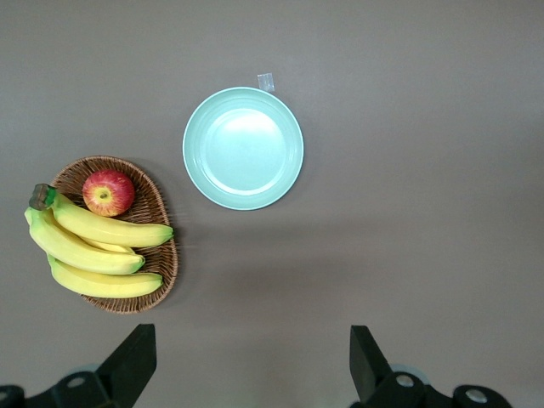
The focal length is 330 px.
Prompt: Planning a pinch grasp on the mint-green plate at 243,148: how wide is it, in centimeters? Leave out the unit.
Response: 19.7

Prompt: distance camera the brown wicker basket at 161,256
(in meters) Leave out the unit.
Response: 0.579

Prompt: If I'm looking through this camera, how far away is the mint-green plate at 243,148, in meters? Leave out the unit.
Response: 0.550

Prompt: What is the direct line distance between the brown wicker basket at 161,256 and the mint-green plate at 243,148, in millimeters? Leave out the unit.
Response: 239

